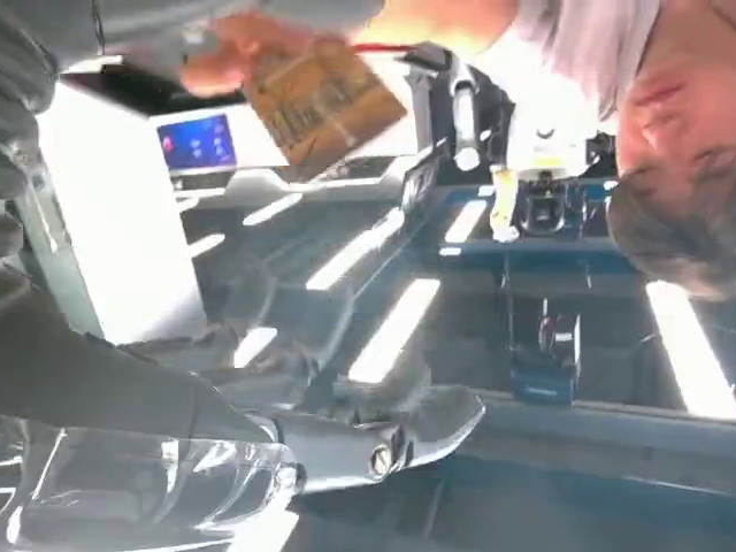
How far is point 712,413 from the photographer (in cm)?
188.6

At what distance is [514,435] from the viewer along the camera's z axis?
2.09 m

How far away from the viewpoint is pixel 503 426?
2123 millimetres

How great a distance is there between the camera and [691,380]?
6.865 feet

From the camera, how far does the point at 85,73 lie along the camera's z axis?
3.978 feet

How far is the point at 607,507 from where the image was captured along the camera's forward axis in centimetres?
170.3

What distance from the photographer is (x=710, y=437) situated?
5.911 feet

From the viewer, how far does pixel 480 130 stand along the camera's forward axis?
191.1cm
